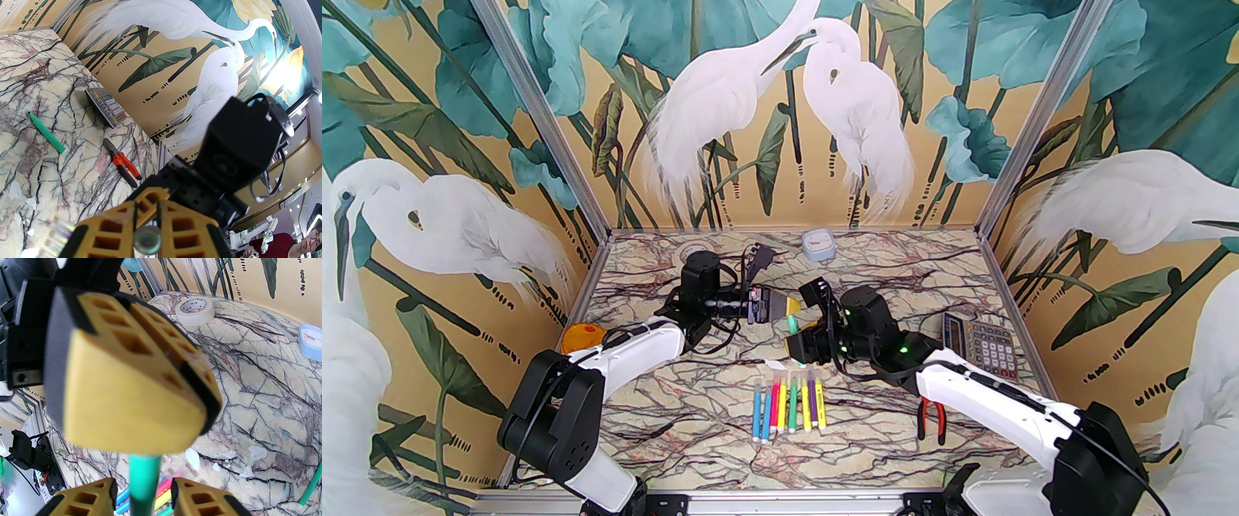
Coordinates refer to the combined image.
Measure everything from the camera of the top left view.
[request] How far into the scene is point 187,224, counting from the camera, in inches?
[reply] I'd estimate 2.7 inches.
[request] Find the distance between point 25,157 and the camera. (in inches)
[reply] Around 9.7 inches.
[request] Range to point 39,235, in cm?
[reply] 18.0 centimetres, roughly.
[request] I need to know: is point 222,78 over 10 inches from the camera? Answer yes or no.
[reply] Yes
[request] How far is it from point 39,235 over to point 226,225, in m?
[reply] The distance is about 0.271 metres.
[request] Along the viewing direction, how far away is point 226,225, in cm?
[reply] I'd estimate 10.8 centimetres.
